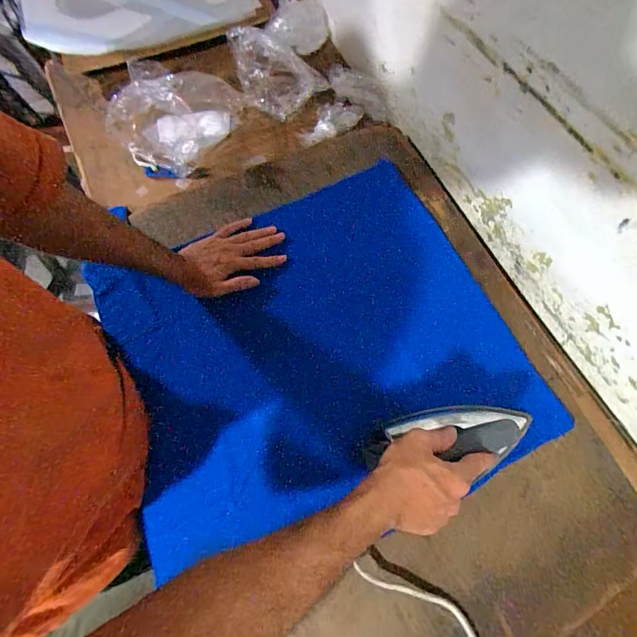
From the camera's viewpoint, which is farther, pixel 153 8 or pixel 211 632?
pixel 153 8

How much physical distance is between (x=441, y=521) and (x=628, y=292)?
13.17 inches

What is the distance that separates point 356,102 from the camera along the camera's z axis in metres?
0.724

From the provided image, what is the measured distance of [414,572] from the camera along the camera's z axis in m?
0.461

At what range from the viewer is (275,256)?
0.594 meters

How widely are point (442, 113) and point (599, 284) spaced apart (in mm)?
353

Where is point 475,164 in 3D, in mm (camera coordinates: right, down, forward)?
(251, -248, 551)

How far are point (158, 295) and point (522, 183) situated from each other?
55.8cm

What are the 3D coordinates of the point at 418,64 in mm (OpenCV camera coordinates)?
(171, -435, 581)

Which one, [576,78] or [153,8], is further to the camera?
[153,8]

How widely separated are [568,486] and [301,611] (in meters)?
0.380

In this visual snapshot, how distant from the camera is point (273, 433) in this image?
1.779 ft

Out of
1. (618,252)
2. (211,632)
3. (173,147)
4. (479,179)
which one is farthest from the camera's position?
(173,147)

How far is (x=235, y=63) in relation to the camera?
71.7 centimetres

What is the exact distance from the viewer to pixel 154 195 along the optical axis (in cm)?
70.5

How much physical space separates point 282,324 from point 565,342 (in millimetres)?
440

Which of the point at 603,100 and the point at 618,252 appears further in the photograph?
the point at 618,252

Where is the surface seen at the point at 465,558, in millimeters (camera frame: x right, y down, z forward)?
(180, 288, 462)

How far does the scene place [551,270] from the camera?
0.507 metres

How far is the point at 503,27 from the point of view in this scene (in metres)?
0.393

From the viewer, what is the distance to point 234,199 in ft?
2.212

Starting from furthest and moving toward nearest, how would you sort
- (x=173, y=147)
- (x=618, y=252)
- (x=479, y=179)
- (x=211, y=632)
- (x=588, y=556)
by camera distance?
(x=173, y=147) → (x=479, y=179) → (x=588, y=556) → (x=618, y=252) → (x=211, y=632)

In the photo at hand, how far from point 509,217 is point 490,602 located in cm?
49.9
